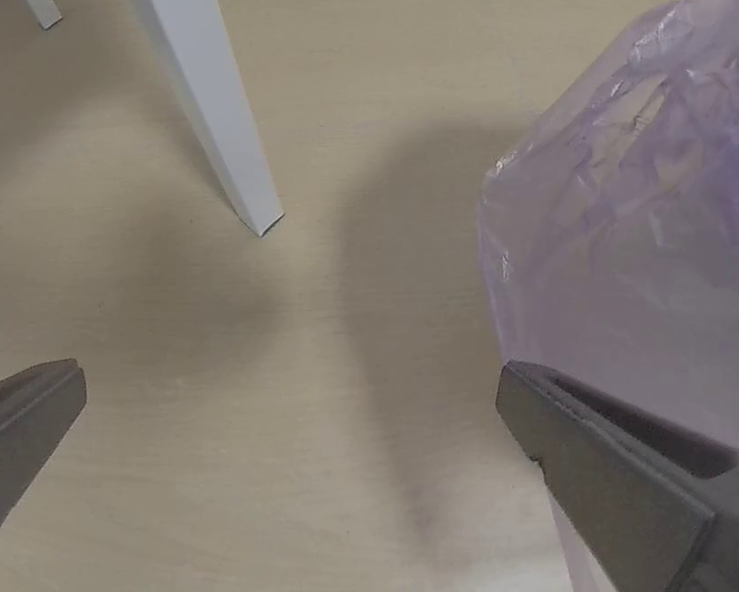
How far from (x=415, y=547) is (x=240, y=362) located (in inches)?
6.30

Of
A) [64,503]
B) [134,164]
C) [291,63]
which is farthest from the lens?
[291,63]

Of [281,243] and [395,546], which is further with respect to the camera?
[281,243]

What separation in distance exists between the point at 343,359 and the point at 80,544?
218 mm

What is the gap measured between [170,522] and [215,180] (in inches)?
9.62

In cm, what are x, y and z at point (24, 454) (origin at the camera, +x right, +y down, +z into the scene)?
(-6.2, 3.5, 7.5)

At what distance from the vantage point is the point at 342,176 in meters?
0.343

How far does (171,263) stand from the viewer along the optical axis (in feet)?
1.050

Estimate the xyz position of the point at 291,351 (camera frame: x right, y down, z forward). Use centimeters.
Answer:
(-5.0, 3.8, 31.0)

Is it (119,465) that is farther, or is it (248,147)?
(119,465)

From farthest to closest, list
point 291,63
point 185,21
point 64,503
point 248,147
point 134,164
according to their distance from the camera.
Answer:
point 291,63, point 134,164, point 64,503, point 248,147, point 185,21

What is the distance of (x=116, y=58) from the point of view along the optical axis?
0.364 meters

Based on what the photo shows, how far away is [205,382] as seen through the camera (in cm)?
30.3

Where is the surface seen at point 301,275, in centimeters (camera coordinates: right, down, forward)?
(-4.7, -1.4, 32.3)

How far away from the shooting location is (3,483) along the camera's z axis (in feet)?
0.222

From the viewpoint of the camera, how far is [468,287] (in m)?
0.326

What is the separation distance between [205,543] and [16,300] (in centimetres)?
22.7

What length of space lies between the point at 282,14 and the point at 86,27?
0.223 meters

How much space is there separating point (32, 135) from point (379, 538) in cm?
43.2

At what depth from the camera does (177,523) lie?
0.281 meters

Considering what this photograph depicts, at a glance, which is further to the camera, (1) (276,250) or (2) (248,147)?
(1) (276,250)

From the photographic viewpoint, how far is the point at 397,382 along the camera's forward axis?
309 mm

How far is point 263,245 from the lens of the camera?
1.071 ft
